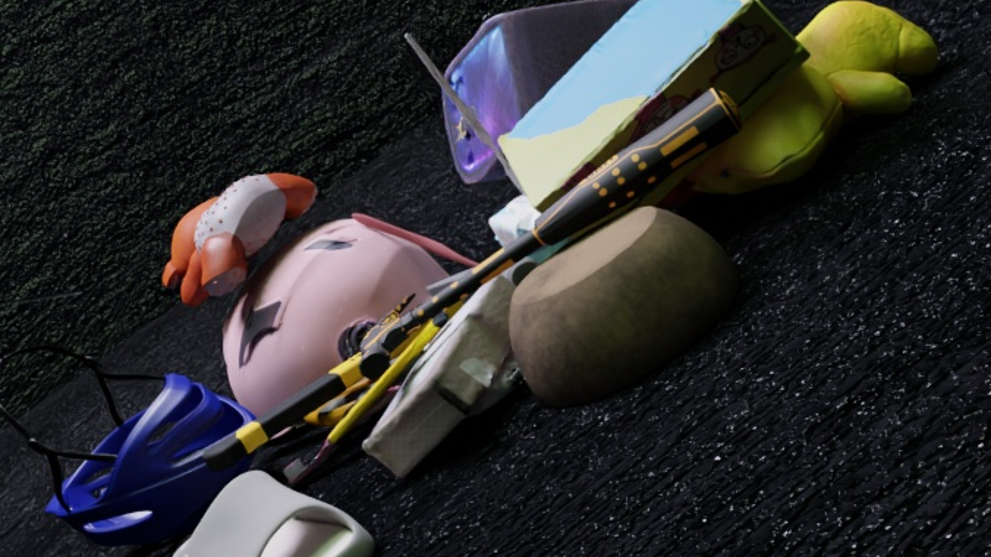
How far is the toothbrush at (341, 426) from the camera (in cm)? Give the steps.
Opposite edges: (286, 483), (389, 386)
True size across the line of sight ≈ 12.3 cm
Size in pixels = √((389 − 286)² + (483 − 386)²) = 141 px
Focal length ≈ 1350 px
Depth = focal length × true size / size in pixels = 1350 × 12.3 / 141 = 117.8 cm
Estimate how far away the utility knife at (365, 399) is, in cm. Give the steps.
Opposite edges: (447, 313), (287, 483)
True size across the line of sight ≈ 19.0 cm
Size in pixels = √((447 − 287)² + (483 − 313)²) = 233 px
Depth = focal length × true size / size in pixels = 1350 × 19.0 / 233 = 110.1 cm
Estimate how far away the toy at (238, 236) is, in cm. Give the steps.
Opposite edges: (297, 174), (182, 303)
True size across the line of sight ≈ 17.5 cm
Size in pixels = √((297 − 182)² + (303 − 174)²) = 173 px
Depth = focal length × true size / size in pixels = 1350 × 17.5 / 173 = 136.6 cm
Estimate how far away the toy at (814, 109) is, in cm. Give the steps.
Opposite edges: (882, 6), (738, 194)
True size across the line of sight ≈ 18.3 cm
Size in pixels = √((882 − 738)² + (194 − 6)²) = 237 px
Depth = focal length × true size / size in pixels = 1350 × 18.3 / 237 = 104.2 cm
